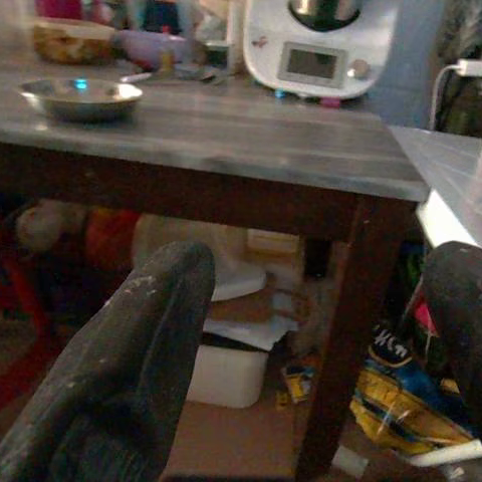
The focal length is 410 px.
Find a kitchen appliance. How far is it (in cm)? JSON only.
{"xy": [323, 49], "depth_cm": 75.1}
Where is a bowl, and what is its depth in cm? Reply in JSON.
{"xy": [102, 104], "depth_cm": 45.0}
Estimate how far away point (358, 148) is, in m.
0.53
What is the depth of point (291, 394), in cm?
94.4
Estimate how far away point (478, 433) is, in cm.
7.6
